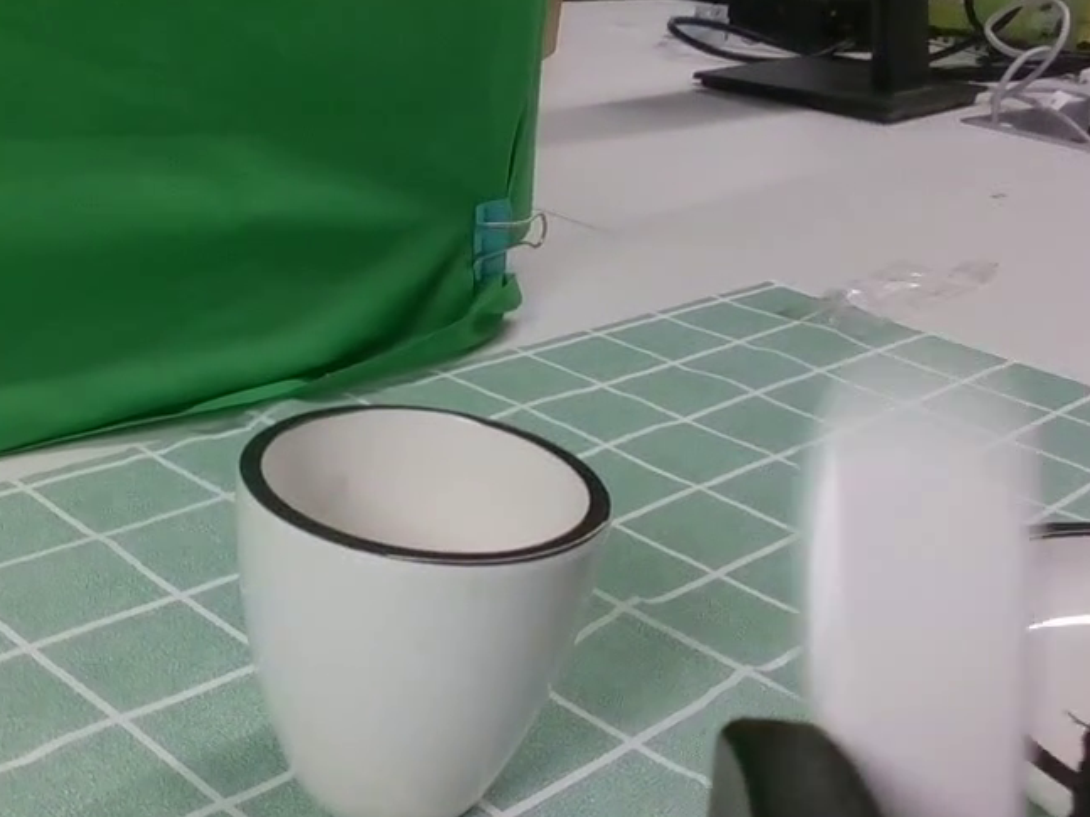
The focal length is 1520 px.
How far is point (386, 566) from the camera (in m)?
0.282
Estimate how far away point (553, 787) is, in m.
0.349
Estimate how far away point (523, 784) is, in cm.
34.8
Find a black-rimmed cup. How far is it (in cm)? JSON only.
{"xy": [418, 514], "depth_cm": 34.0}
